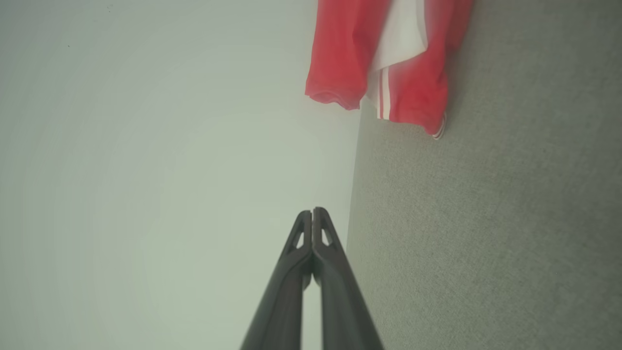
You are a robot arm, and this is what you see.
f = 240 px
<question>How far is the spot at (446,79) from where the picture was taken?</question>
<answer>18.6 centimetres</answer>
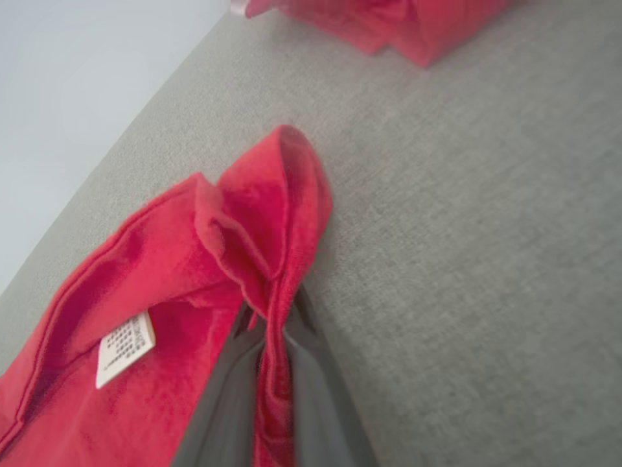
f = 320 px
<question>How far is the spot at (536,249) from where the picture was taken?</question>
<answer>7.8 centimetres</answer>
